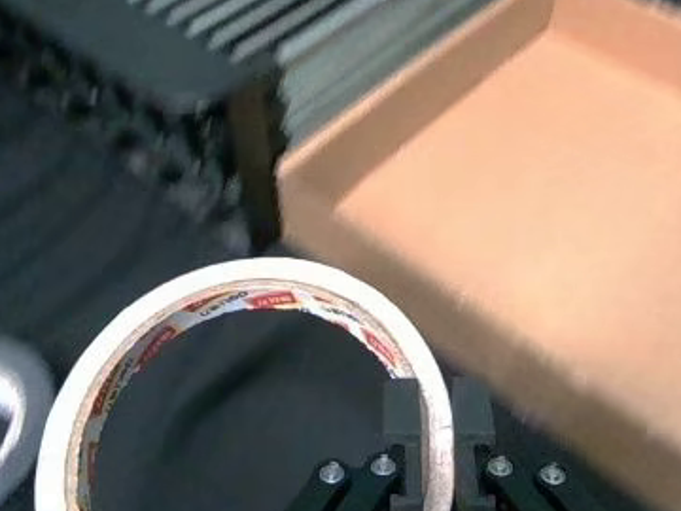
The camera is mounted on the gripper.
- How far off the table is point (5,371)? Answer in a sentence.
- It's 2.4 centimetres up.
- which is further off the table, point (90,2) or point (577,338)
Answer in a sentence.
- It's point (90,2).
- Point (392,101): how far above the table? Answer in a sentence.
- Its height is 3.4 centimetres.
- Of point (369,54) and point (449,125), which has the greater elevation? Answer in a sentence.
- It's point (369,54).
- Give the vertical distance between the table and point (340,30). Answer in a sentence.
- Its height is 7.4 centimetres.
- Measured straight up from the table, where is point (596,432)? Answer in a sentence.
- It's 1.8 centimetres up.
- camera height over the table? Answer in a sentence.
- It's 23.3 centimetres up.
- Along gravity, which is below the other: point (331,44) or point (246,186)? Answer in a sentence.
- It's point (246,186).
